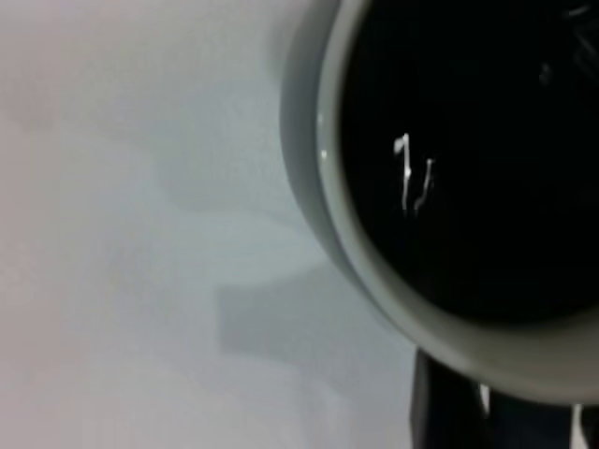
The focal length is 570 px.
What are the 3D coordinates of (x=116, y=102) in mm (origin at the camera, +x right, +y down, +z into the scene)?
(-57, -41, 185)

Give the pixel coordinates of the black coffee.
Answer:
(468, 150)

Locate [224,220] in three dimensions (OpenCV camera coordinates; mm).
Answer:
(-23, -3, 189)

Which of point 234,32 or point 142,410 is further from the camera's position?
point 142,410

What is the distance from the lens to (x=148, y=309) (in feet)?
0.638

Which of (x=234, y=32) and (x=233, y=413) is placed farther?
(x=233, y=413)

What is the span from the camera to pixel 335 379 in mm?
201

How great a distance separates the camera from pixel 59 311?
196mm

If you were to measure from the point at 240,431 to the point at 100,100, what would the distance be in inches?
4.84

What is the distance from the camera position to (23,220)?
191 mm

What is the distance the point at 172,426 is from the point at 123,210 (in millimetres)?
78

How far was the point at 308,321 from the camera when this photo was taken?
0.196 meters

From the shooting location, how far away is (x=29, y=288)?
19.4 cm

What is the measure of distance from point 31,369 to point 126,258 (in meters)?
0.052

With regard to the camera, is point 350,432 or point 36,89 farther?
point 350,432

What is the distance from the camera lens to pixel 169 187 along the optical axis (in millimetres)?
190

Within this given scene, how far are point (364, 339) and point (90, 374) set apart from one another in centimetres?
9.6

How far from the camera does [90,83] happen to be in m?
0.183
